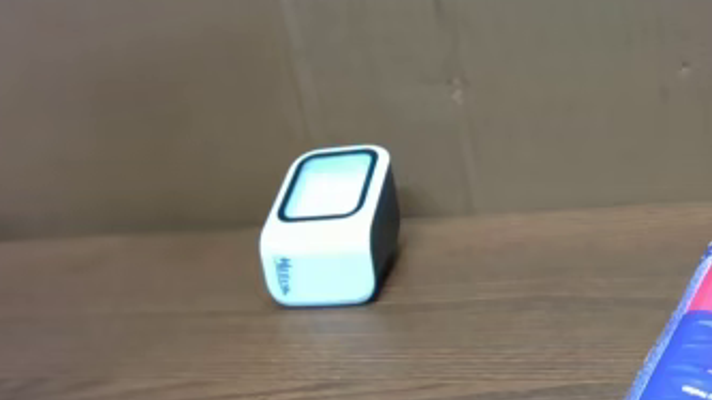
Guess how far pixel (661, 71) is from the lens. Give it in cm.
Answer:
The distance between the camera and pixel (661, 71) comes out to 55.2 centimeters.
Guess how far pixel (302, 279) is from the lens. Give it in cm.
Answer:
The distance between the camera and pixel (302, 279) comes out to 54.5 centimeters.
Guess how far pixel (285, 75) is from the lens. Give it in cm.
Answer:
The distance between the camera and pixel (285, 75) comes out to 68.1 centimeters.
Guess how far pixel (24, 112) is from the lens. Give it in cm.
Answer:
The distance between the camera and pixel (24, 112) comes out to 81.9 centimeters.
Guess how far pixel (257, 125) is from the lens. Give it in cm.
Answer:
The distance between the camera and pixel (257, 125) comes out to 71.5 centimeters.
